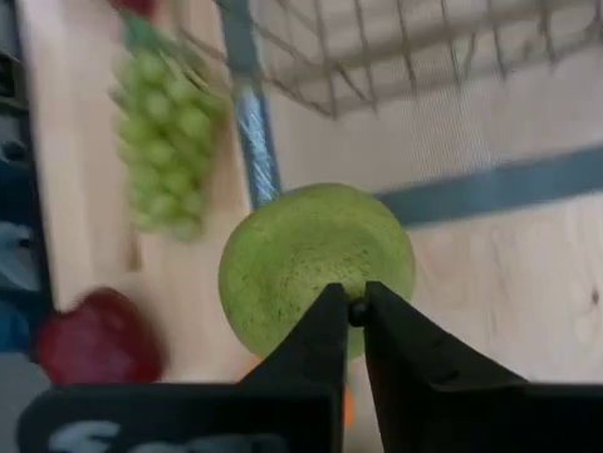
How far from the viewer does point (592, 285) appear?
0.215 meters

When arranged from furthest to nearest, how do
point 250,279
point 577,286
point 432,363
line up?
point 577,286 → point 250,279 → point 432,363

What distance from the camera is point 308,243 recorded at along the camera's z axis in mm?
139

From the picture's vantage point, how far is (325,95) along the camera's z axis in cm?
26.6

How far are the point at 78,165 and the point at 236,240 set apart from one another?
9.80 inches

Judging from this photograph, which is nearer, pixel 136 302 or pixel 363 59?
pixel 363 59

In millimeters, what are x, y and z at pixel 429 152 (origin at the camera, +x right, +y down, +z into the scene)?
(77, -44, 244)

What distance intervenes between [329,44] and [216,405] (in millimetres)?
268

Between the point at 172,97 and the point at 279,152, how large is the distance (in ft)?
0.246

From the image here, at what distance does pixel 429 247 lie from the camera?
0.798 feet

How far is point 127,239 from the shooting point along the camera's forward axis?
320 millimetres

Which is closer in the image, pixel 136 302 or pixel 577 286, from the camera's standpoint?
pixel 577 286

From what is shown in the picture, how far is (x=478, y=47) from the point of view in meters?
0.236

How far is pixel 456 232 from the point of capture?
0.238 m

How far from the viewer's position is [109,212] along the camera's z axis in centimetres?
32.6

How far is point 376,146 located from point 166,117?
13.1cm

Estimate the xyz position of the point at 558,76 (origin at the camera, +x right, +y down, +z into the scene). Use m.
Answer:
(0.143, -0.084, 0.222)
